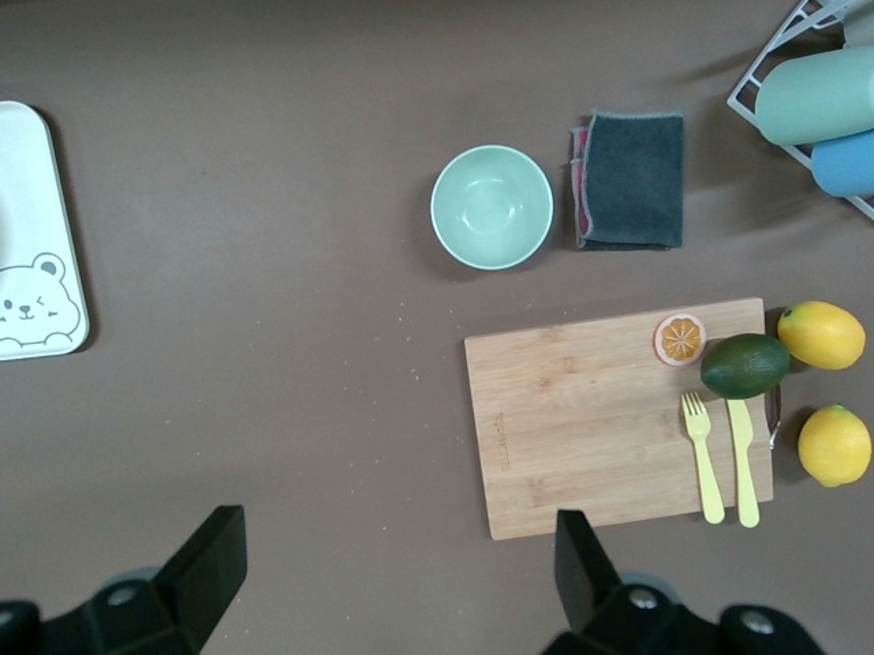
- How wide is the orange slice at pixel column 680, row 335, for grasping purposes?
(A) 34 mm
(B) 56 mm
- B
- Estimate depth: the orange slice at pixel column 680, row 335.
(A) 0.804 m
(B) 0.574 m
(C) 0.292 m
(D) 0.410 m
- B
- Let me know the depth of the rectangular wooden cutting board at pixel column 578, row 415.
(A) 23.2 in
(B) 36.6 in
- A
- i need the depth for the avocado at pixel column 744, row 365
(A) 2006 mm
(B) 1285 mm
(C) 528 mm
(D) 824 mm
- C
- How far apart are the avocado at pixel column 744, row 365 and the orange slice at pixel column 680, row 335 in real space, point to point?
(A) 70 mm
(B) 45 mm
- A
